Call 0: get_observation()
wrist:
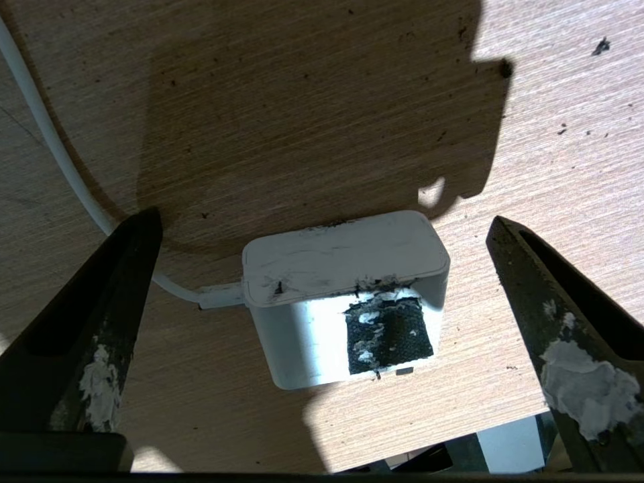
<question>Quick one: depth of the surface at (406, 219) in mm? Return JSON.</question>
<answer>{"value_mm": 136}</answer>
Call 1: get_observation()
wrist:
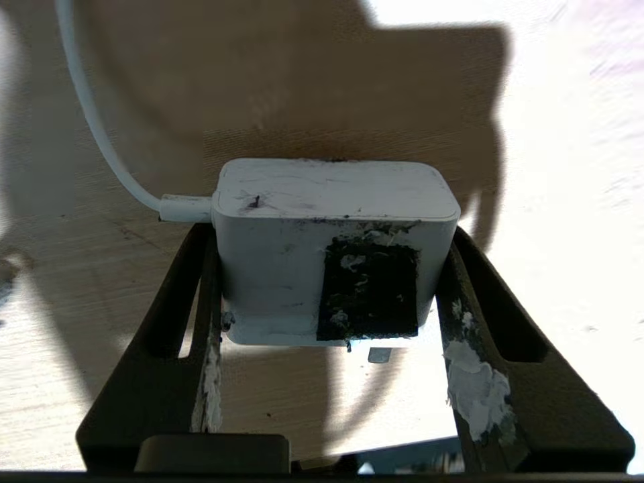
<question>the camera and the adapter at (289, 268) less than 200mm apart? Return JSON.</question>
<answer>{"value": true}</answer>
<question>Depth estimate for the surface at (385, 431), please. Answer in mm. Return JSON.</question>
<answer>{"value_mm": 215}</answer>
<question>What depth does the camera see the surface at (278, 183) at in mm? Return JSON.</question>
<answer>{"value_mm": 106}</answer>
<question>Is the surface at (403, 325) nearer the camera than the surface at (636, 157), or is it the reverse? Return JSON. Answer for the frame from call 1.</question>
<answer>{"value": "surface at (403, 325)"}</answer>
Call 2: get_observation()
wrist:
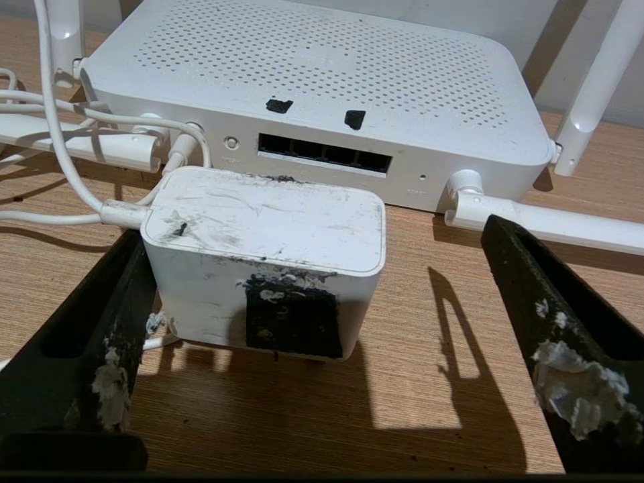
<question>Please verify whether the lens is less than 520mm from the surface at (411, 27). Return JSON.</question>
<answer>{"value": true}</answer>
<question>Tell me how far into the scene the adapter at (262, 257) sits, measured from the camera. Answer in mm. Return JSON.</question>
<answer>{"value_mm": 89}</answer>
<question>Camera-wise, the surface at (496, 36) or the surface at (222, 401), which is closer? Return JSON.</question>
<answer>{"value": "surface at (222, 401)"}</answer>
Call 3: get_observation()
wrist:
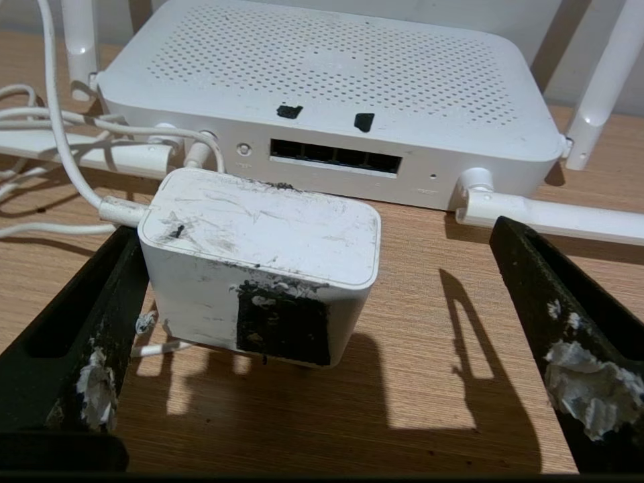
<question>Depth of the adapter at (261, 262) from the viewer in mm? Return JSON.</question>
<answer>{"value_mm": 88}</answer>
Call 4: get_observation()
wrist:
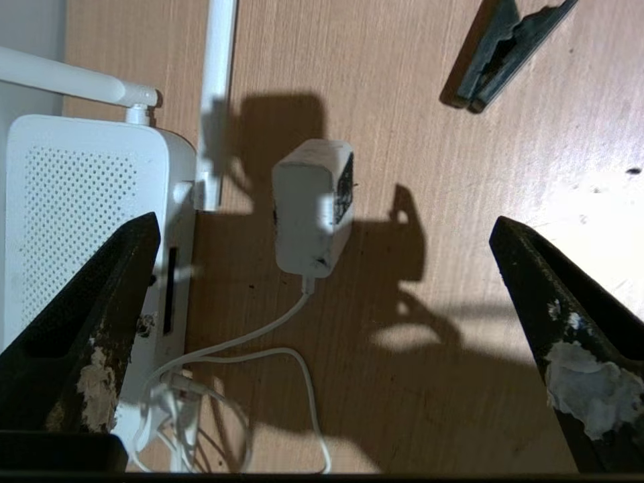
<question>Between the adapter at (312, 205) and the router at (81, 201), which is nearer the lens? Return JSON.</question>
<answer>{"value": "adapter"}</answer>
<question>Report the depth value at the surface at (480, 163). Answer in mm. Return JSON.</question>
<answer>{"value_mm": 236}</answer>
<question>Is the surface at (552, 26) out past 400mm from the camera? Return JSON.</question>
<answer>{"value": false}</answer>
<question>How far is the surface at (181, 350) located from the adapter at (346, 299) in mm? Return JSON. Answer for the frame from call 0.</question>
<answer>{"value_mm": 85}</answer>
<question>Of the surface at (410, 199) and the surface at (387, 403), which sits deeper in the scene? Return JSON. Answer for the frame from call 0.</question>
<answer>{"value": "surface at (387, 403)"}</answer>
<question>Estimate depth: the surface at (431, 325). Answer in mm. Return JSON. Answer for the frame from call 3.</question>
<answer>{"value_mm": 164}</answer>
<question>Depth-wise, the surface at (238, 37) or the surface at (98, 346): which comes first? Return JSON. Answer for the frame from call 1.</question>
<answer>{"value": "surface at (238, 37)"}</answer>
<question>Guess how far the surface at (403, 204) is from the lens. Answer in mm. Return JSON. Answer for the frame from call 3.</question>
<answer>{"value_mm": 201}</answer>
